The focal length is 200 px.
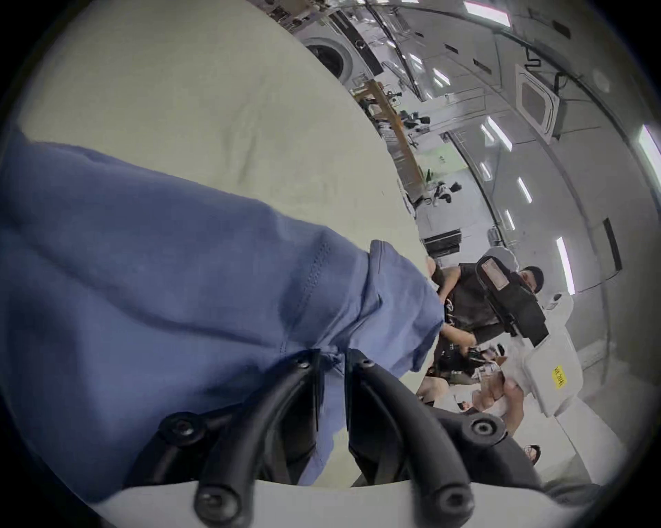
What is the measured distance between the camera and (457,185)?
338.6cm

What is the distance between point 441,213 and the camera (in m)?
4.432

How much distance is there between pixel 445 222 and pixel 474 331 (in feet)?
14.058

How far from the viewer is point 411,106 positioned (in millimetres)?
4738

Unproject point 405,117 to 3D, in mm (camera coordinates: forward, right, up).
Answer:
(3628, 1796, 3565)

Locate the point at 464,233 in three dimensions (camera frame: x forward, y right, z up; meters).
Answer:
(6.094, 4.910, 1.158)

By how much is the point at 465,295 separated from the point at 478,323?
0.199 m

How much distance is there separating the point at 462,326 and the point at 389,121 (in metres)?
1.679

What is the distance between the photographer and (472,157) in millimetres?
5504

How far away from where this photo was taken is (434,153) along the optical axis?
434.2cm

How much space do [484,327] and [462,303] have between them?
227 mm

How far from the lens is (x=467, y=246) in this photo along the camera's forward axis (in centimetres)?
608.7

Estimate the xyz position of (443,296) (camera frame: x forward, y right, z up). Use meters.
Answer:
(1.036, 0.671, -0.190)

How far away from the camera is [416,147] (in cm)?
380.2

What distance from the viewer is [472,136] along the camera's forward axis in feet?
17.261

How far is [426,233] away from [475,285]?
4.045m

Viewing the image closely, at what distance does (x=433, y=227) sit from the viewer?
452.5cm
